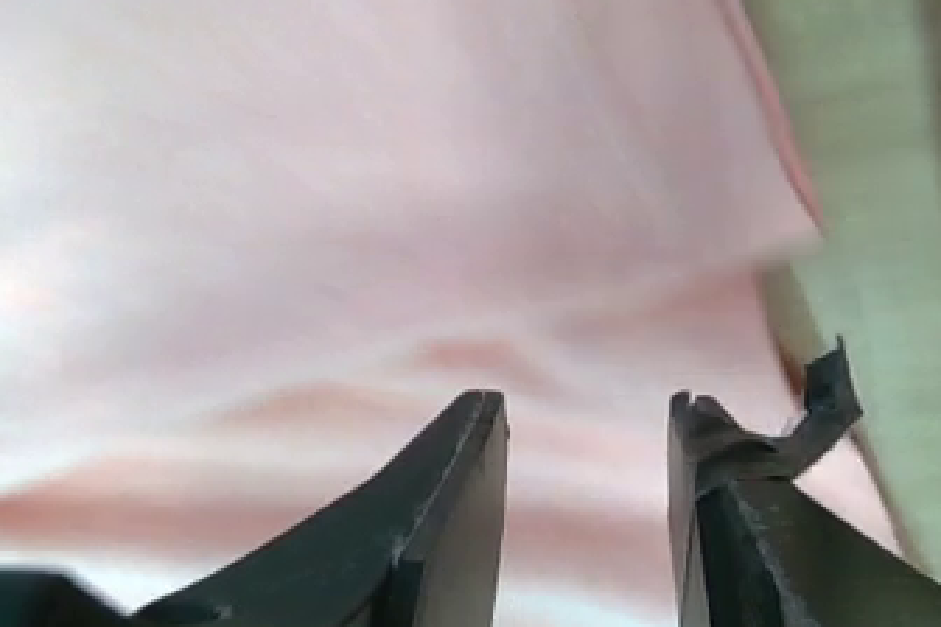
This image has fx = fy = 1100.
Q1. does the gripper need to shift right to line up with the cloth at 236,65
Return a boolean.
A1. false

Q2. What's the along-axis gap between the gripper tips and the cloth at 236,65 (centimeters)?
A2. 6.4cm

